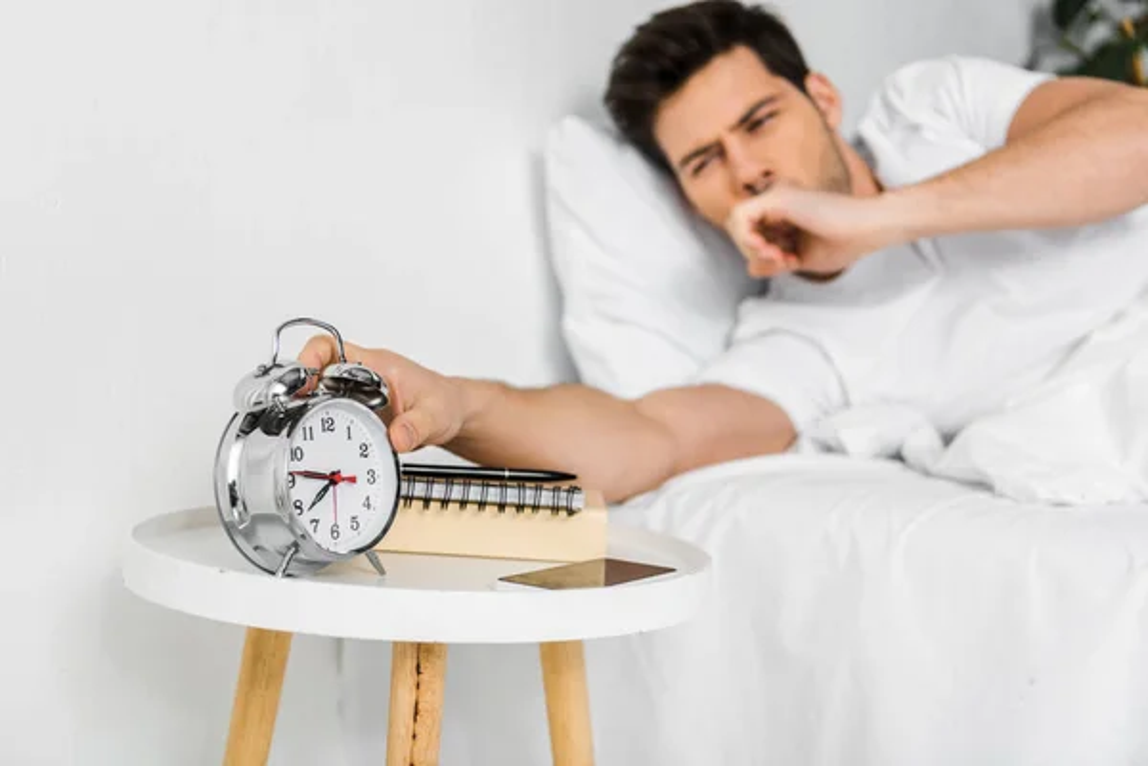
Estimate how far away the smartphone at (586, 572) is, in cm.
89.8
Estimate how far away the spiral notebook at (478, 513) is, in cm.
99.0
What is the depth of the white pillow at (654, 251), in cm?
158.9
